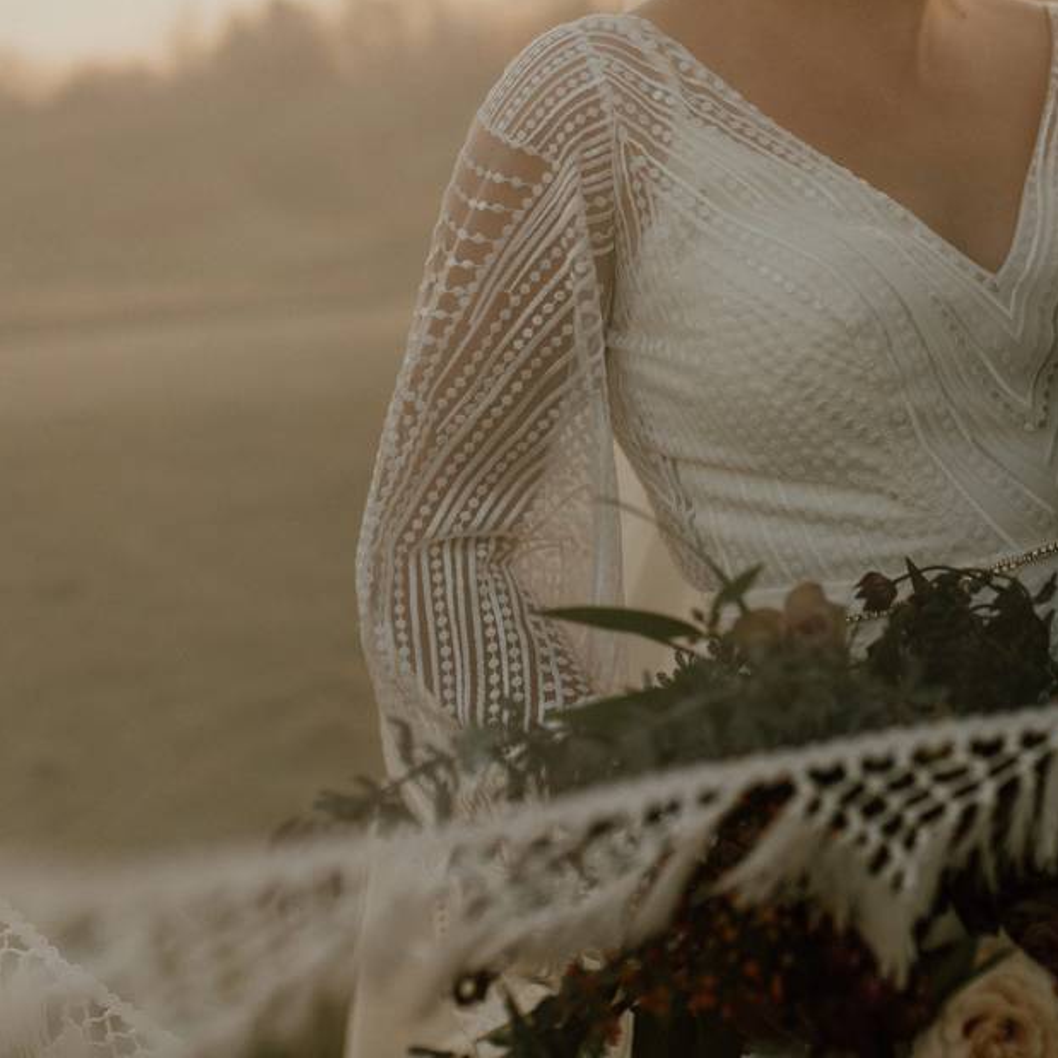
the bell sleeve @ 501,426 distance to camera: 1.31m
